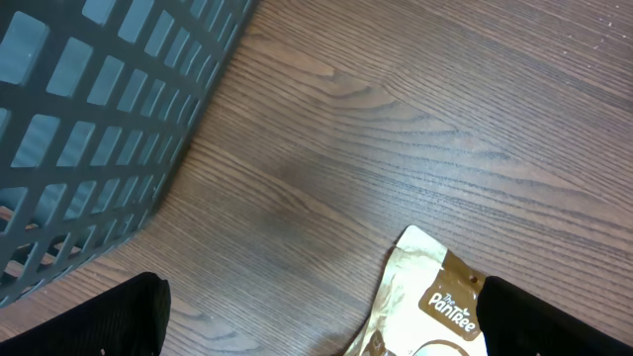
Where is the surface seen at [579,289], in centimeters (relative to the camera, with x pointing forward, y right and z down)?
(30.2, 24.8, 10.5)

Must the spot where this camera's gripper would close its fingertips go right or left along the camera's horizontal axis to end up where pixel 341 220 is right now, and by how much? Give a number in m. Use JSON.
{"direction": "right", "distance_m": 0.024}

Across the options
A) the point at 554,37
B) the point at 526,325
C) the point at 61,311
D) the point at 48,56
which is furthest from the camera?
the point at 61,311

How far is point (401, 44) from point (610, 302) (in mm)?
315

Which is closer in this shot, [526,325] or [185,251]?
[526,325]

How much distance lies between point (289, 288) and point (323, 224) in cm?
7.4

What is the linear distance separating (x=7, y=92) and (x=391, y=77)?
27.7 cm

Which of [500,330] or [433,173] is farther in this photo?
[433,173]

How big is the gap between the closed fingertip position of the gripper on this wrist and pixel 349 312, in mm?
250

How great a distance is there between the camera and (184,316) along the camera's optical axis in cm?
33.8

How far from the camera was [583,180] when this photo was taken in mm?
301

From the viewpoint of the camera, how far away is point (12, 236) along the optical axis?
154 millimetres

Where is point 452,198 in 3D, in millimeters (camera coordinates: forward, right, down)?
(310, 130, 19)

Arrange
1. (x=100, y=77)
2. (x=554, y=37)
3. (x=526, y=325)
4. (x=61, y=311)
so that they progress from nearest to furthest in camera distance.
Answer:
1. (x=526, y=325)
2. (x=100, y=77)
3. (x=554, y=37)
4. (x=61, y=311)

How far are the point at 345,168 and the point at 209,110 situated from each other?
5.97 inches

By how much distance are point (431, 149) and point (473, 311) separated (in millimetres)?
156

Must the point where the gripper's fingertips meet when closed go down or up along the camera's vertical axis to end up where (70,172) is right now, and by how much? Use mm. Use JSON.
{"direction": "up", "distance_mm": 37}

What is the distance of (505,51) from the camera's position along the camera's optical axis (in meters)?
0.30

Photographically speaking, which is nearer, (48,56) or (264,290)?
(48,56)

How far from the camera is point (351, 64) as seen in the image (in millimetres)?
316

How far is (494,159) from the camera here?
0.31 m

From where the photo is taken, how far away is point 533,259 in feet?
1.00

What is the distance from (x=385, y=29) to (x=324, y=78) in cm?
7.6

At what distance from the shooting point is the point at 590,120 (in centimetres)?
29.9

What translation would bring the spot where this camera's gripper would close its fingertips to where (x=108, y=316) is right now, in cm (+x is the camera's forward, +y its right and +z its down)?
(-2.3, -4.7, -0.2)

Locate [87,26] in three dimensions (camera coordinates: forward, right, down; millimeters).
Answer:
(140, -102, -67)

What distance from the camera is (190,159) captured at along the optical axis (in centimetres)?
33.2
